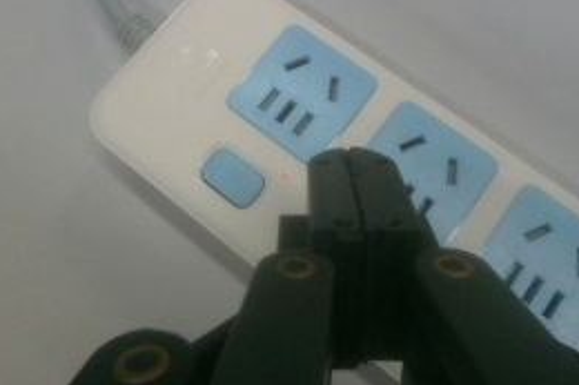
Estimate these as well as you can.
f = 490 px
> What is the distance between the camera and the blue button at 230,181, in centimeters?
13.9 centimeters
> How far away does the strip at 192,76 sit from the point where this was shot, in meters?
0.147 meters
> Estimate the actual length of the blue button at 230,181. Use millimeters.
18 millimeters
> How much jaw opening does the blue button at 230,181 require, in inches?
0.4 inches
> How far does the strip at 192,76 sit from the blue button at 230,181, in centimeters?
3.5 centimeters
